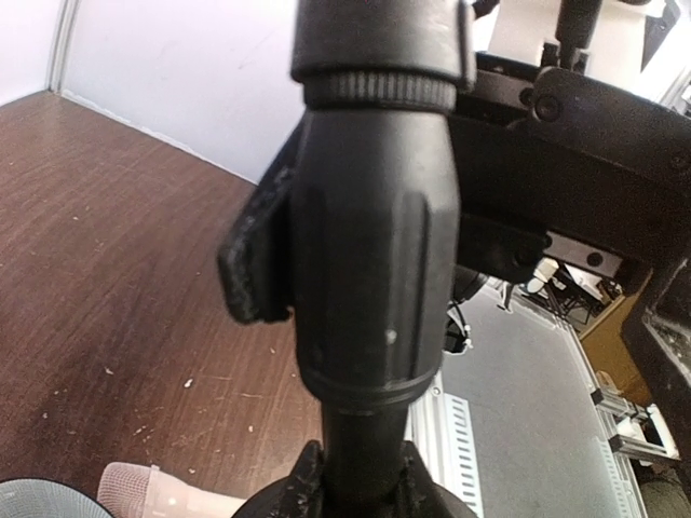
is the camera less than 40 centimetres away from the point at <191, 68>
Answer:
no
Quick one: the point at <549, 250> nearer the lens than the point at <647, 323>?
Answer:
no
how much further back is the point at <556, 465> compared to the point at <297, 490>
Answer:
approximately 33.9 centimetres
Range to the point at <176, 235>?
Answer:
approximately 38.8 centimetres
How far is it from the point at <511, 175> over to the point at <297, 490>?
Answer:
approximately 9.6 centimetres
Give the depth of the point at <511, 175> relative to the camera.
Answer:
approximately 9.4 centimetres
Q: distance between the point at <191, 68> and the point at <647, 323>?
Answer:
approximately 66.0 centimetres
